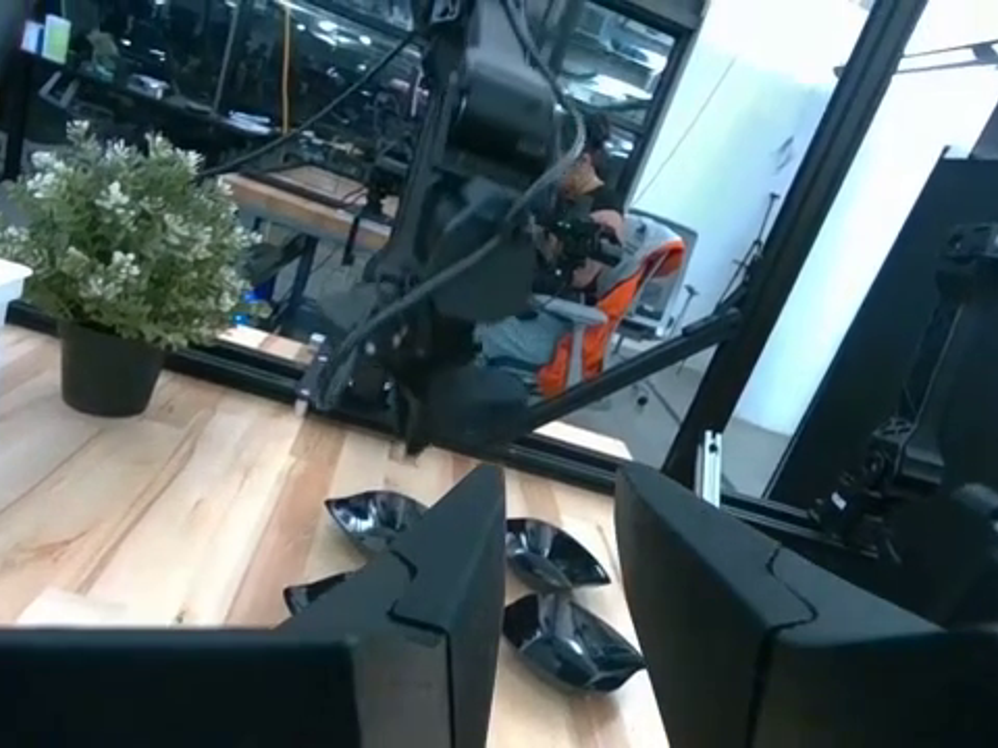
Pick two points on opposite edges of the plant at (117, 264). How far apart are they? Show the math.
Physical span ~ 13.7 cm
Edge pixels: (68, 318), (195, 181)
Span in pixels = sqrt((195 - 68)**2 + (318 - 181)**2) = 187 px
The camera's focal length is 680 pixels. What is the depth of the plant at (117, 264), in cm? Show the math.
Depth = focal length * physical span / span in pixels = 680 * 13.7 / 187 = 49.8 cm
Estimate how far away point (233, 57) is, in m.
3.469
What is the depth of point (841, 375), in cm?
250.5
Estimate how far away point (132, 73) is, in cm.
347.8
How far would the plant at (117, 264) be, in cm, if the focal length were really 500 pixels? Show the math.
Depth = focal length * physical span / span in pixels = 500 * 13.7 / 187 = 36.6 cm
